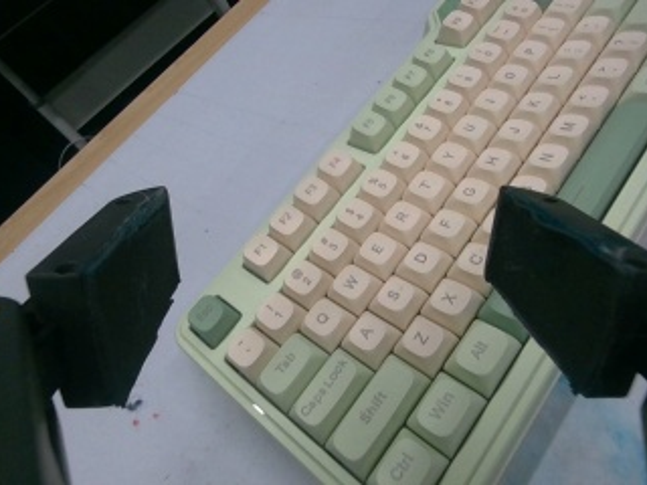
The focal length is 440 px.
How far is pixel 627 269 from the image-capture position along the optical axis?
0.232 feet

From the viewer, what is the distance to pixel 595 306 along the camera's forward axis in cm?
7.6

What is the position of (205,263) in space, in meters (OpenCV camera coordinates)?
(-0.072, 0.013, 0.266)

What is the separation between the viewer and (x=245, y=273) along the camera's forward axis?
209mm

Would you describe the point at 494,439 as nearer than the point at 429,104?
Yes

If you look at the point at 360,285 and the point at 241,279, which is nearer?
the point at 360,285

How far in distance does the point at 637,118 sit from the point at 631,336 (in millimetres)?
149

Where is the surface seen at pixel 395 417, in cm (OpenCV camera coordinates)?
(2.4, 6.0, 15.0)

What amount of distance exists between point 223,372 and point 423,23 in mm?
286

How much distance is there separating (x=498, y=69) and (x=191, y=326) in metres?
0.198

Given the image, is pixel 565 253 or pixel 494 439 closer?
pixel 565 253

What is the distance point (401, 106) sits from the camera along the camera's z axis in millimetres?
227

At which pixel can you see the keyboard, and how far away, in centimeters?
[447,182], 19.7 centimeters

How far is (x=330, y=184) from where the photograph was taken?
0.215 metres

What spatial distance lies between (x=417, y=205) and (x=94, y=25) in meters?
1.628

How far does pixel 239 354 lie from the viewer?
0.178 metres

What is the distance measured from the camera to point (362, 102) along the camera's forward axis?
0.300 m

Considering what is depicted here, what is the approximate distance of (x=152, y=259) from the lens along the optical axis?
0.091 meters
